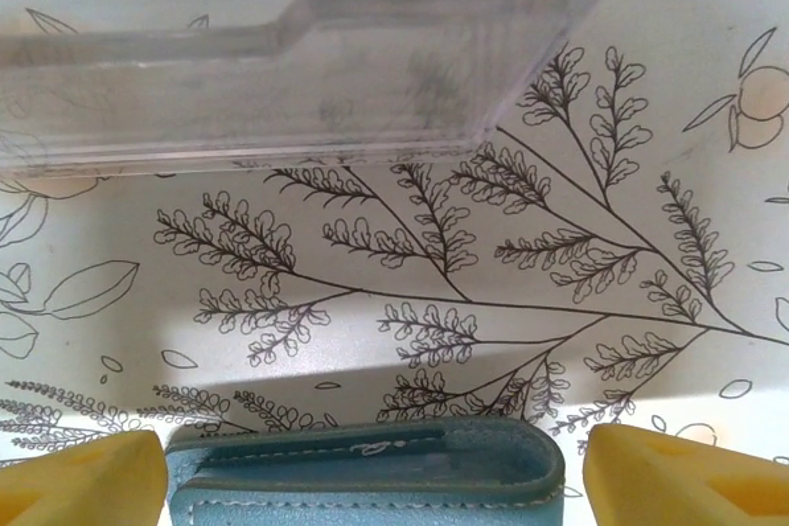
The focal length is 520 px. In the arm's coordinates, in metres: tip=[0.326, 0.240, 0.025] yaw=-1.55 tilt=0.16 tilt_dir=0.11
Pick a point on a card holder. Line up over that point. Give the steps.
Card holder: at (366, 513)
Going straight down, the gripper lands at: (376, 431)
Error right in the picture ≈ -0.002 m
Error up in the picture ≈ -0.008 m
Picture right, in the arm's axes = (cos(yaw), sin(yaw)) = (cos(-1.55), sin(-1.55)) = (0.021, -1.000)
Picture up, in the arm's axes = (-sin(yaw), cos(yaw)) = (1.000, 0.021)
Move = error right * picture right + error up * picture up = -0.002 * (0.021, -1.000) + (-0.008) * (1.000, 0.021) = (-0.008, 0.002) m
Goal = tip + move = (0.326, 0.240) + (-0.008, 0.002) = (0.318, 0.242) m
Distance to move = sqrt((-0.008)^2 + 0.002^2) = 0.008 m
Lined up before the move (within 0.02 m)? 0.008 < 0.02, so yes
